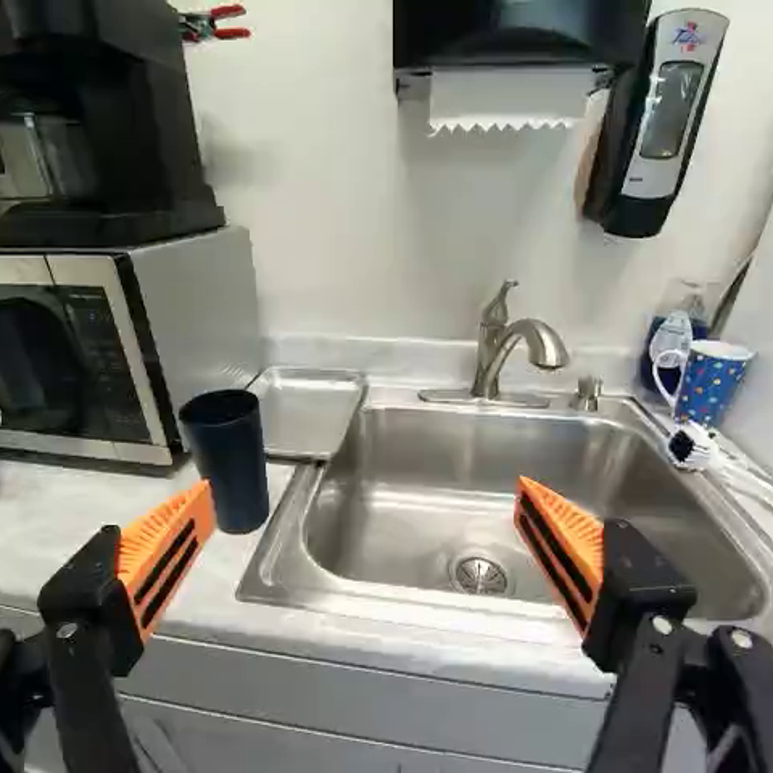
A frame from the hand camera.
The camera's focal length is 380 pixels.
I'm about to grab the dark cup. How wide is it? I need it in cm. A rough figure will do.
8 cm
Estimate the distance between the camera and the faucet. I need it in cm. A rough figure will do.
70 cm
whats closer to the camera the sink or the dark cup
the dark cup
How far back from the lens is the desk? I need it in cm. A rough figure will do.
48 cm
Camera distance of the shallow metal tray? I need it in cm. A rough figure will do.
73 cm
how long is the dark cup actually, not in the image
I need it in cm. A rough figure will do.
18 cm
